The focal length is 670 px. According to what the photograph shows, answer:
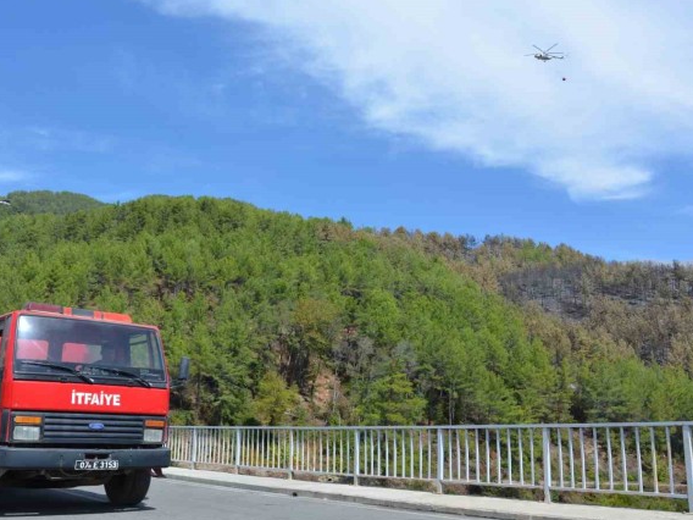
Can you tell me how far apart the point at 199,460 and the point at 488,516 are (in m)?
10.5

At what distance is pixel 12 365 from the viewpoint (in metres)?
7.79

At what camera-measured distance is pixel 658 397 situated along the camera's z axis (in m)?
79.8

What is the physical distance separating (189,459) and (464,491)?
26.1 ft

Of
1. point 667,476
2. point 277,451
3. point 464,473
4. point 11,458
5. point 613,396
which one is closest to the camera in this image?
point 11,458

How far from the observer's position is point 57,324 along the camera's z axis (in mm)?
8480

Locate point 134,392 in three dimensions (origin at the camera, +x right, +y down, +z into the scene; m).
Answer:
(-2.73, 1.71, 8.52)

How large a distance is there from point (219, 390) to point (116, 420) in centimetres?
5860

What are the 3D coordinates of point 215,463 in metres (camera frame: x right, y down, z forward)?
(-3.30, 5.11, 16.76)

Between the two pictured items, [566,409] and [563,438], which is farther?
[566,409]

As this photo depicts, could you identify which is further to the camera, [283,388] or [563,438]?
[283,388]

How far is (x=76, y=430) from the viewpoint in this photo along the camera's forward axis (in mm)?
7941

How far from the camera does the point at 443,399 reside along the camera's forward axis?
2966 inches

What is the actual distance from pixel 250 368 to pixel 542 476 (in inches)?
2535

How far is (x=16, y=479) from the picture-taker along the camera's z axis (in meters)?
8.20

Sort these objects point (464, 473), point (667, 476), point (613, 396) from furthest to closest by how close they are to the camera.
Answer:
point (613, 396)
point (464, 473)
point (667, 476)

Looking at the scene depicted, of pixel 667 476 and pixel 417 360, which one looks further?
pixel 417 360

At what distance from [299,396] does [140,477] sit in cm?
6921

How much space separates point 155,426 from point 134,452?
0.46m

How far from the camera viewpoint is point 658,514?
26.7ft

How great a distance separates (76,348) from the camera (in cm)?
839

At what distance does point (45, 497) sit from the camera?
10.1m

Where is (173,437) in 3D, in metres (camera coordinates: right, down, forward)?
(-5.01, 5.15, 19.26)
